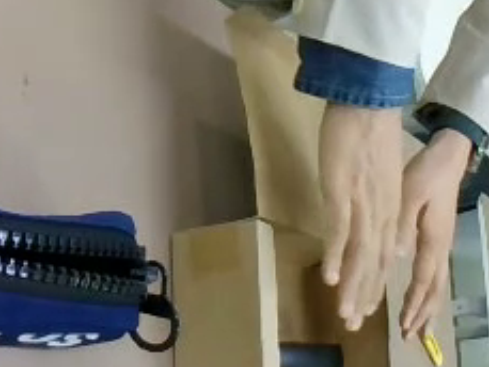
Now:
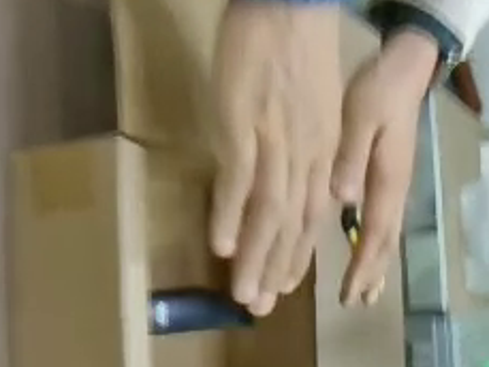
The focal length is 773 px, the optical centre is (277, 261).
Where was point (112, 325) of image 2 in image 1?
[253, 347]
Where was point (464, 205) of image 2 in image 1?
out of view
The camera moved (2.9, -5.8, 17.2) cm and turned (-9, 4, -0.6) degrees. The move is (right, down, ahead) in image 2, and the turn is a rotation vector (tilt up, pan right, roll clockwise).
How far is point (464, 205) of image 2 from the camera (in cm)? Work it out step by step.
Match in image 1: out of view, so can't triangulate
Estimated depth ≈ 195.7 cm
